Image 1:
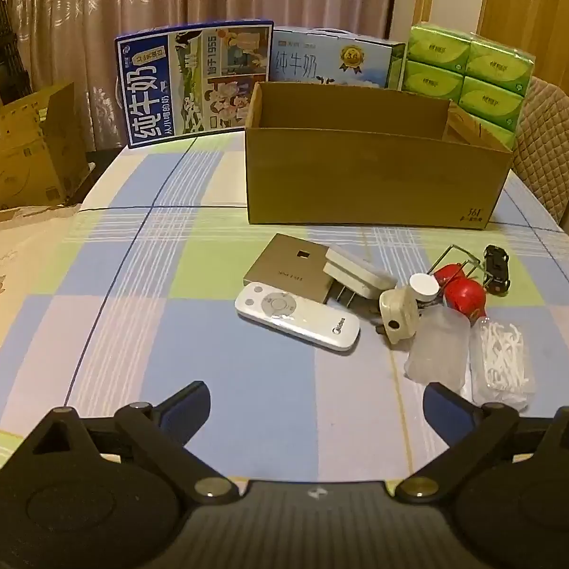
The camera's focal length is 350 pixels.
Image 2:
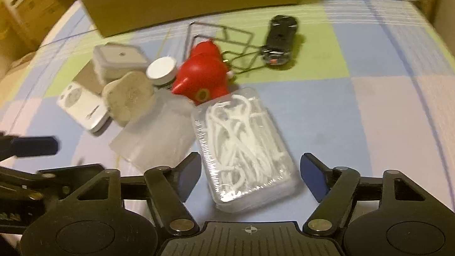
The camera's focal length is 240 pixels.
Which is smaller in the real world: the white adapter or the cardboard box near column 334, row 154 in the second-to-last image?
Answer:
The white adapter
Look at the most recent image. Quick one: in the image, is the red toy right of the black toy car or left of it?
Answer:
Left
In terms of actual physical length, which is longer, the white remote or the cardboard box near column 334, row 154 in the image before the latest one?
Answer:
The cardboard box
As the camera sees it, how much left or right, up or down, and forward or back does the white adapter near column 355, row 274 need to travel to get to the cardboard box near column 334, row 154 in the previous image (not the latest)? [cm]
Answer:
Left 1.5cm, up 13.6cm, forward 5.0cm
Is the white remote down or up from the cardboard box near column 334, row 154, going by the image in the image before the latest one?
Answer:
Down
